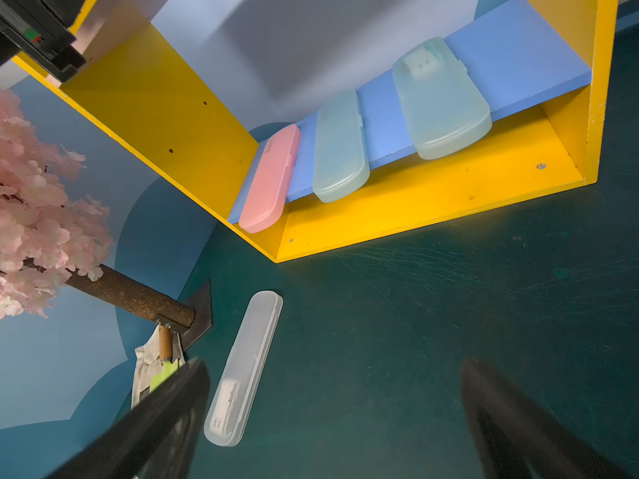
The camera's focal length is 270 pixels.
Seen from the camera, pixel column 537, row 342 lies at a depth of 27 centimeters.
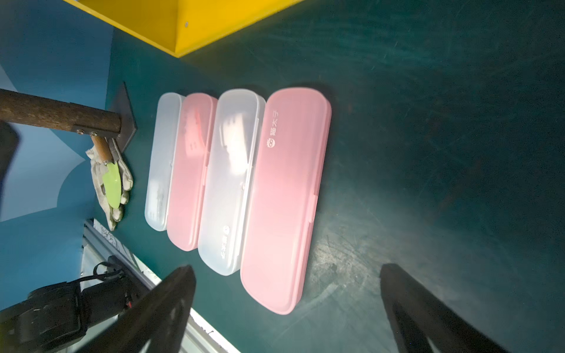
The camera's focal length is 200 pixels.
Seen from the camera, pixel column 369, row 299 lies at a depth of 18 centimeters.
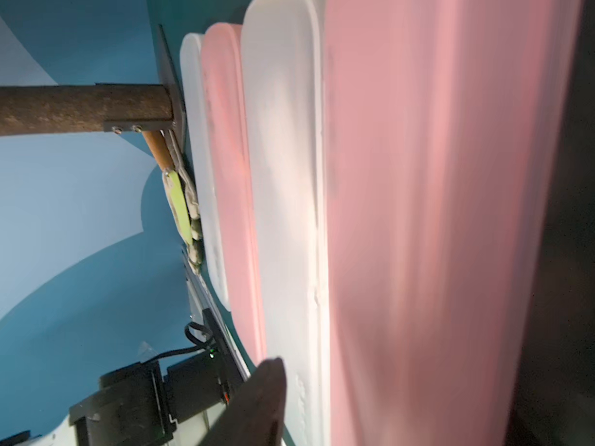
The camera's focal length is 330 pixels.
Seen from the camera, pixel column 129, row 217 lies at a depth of 68 centimeters.
